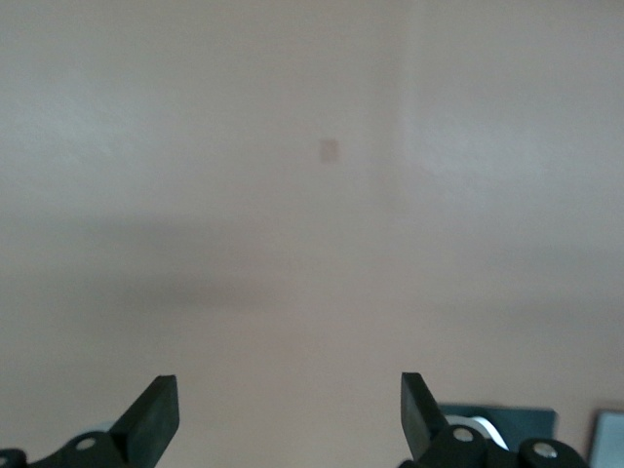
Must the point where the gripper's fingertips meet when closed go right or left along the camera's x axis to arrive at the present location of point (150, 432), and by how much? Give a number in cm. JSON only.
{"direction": "left", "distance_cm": 4.5}

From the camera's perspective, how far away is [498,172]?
1.687 feet

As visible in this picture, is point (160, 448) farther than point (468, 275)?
No

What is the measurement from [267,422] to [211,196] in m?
0.34

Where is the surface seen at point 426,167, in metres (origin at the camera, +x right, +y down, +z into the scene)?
(0.151, -0.096, 0.512)

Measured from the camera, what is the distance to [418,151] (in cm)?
50.9

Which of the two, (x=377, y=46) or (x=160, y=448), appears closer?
(x=160, y=448)

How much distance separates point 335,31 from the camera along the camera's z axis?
484 millimetres

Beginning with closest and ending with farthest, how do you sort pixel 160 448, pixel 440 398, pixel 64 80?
pixel 160 448 → pixel 64 80 → pixel 440 398

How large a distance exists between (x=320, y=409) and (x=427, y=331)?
196 mm

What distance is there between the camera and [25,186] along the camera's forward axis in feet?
1.66

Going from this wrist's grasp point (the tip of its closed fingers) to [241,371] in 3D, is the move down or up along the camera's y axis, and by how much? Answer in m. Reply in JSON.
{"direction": "down", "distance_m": 0.132}

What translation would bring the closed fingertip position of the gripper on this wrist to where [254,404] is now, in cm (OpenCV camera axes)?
(-7.8, 18.2, 39.0)

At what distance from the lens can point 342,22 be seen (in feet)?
1.58

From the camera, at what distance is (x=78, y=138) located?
49.7 centimetres

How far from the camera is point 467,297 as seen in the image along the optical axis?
1.765 feet

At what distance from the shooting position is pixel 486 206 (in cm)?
52.1

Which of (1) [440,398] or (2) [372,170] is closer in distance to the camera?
(2) [372,170]

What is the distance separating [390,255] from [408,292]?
0.06m

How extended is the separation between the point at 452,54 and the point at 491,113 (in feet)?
0.31

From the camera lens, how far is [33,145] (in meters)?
0.50

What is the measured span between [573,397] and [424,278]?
0.30 m

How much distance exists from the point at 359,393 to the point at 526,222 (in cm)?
34.2

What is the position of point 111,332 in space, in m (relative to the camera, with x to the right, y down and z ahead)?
(-0.290, 0.135, 0.535)

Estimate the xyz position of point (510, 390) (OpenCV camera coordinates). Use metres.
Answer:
(0.291, 0.227, 0.559)

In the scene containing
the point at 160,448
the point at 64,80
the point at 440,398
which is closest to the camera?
the point at 160,448

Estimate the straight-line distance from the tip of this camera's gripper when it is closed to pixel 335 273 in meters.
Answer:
0.37
